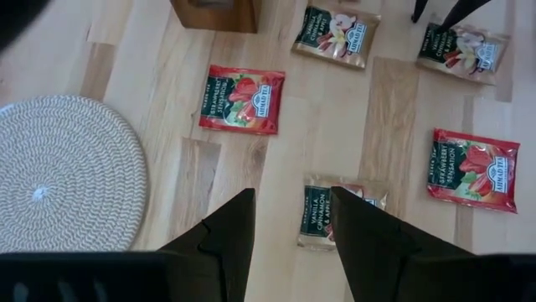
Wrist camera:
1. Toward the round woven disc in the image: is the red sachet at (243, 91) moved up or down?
down
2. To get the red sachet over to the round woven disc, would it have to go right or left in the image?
left
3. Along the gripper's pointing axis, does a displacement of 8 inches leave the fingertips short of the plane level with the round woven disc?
no
